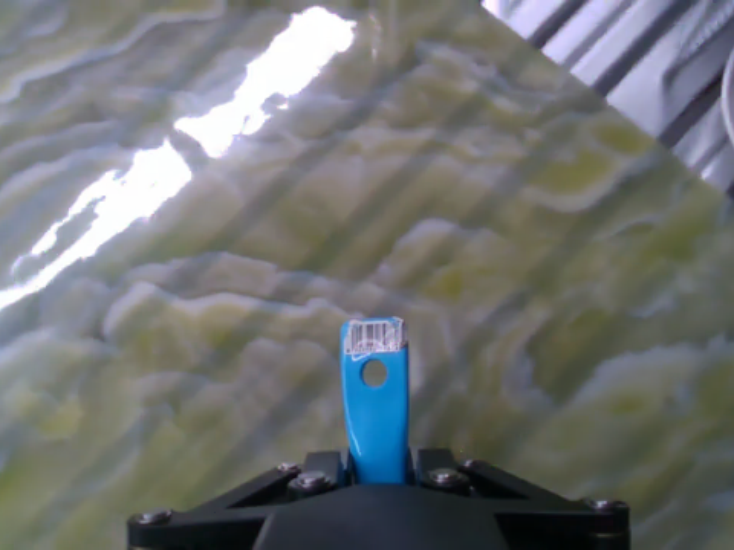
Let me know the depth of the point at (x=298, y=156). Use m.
0.331 m.
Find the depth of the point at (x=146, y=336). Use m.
0.315 m.
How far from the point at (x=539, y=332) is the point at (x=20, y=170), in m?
0.256 m.
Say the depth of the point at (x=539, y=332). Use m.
0.302 m.
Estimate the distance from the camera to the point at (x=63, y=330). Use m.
0.319 m.
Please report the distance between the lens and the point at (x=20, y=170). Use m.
0.339 m.
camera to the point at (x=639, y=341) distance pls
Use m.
0.298 m.
